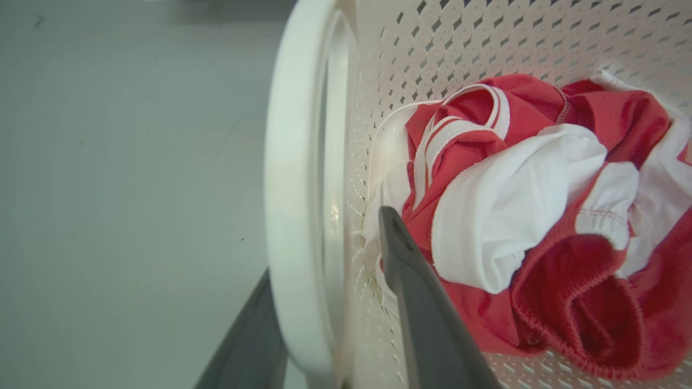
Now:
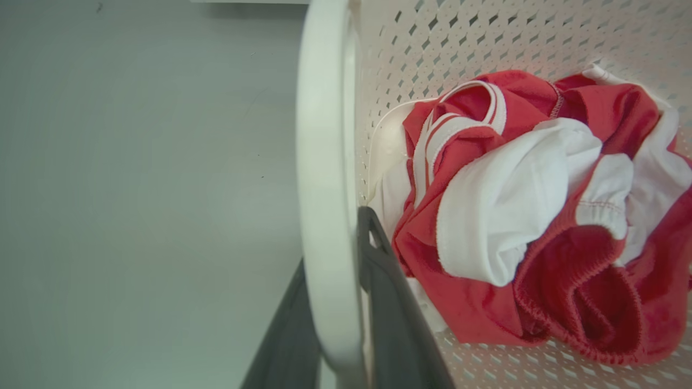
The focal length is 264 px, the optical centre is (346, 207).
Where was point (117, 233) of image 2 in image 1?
[166, 216]
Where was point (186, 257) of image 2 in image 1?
[228, 243]
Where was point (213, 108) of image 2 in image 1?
[263, 104]
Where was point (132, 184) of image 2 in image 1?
[184, 171]
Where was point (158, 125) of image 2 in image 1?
[211, 118]
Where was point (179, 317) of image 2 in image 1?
[217, 299]
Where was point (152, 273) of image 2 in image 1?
[196, 255]
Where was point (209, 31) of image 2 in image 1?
[264, 32]
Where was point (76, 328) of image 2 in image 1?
[122, 301]
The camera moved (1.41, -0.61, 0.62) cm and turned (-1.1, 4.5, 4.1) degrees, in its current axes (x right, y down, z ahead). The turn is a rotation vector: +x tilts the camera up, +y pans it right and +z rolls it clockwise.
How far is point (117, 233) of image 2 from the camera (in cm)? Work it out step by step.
Same point in image 1: (166, 216)
Lens distortion: too large to triangulate
Estimated depth ≈ 21.3 cm
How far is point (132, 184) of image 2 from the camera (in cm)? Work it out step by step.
Same point in image 1: (184, 171)
Lens distortion: too large to triangulate
Estimated depth ≈ 21.8 cm
